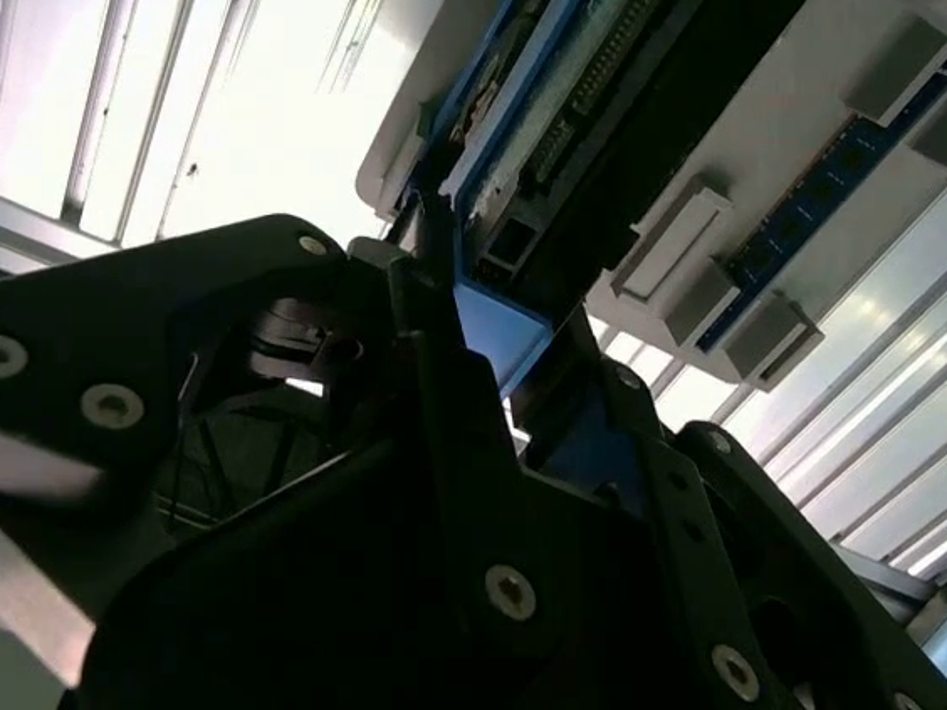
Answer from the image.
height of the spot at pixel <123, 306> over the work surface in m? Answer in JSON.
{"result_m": 0.198}
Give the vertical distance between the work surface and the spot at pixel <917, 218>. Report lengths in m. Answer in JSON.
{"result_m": 0.000}
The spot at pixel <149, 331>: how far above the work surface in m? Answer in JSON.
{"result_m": 0.201}
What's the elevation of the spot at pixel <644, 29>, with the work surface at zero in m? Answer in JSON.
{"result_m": 0.158}
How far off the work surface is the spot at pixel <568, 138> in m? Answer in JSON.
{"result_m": 0.157}
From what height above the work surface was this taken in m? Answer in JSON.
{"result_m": 0.264}
